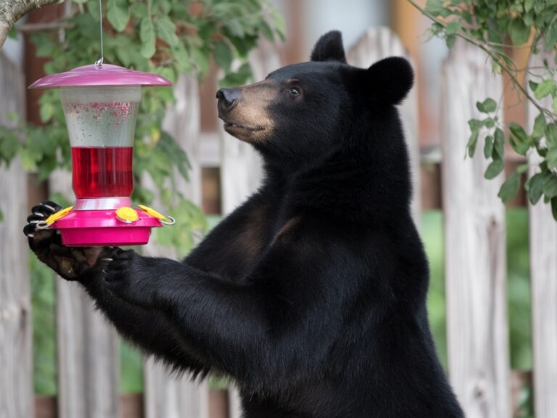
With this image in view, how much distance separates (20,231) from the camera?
369 inches

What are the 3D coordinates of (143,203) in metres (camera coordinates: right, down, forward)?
(-0.54, -0.02, 8.46)

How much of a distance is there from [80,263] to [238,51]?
84.1 inches

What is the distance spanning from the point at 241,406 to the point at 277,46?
313cm

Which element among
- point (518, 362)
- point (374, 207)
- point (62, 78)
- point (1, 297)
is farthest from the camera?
point (518, 362)

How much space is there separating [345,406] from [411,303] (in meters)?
0.38

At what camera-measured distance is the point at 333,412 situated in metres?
6.61

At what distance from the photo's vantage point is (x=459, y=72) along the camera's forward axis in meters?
9.91

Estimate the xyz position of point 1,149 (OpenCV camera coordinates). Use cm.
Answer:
(-106, -23, 810)

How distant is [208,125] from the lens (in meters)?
17.3

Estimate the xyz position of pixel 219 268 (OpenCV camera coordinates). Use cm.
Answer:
(-20, 20, 716)

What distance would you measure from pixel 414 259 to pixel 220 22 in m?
1.83

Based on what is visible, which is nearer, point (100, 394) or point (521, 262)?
point (100, 394)

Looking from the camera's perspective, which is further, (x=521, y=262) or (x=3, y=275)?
(x=521, y=262)

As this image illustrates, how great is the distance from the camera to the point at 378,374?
6584mm

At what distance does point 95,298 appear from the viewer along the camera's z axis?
6.55 m

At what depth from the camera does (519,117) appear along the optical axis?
1513 centimetres

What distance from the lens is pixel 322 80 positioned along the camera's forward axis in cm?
685

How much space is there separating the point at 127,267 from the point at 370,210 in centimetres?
100

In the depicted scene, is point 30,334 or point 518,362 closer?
point 30,334

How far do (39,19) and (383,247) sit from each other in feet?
15.3

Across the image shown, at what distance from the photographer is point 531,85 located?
6360 millimetres

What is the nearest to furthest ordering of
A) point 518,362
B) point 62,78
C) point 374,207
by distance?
point 62,78 < point 374,207 < point 518,362
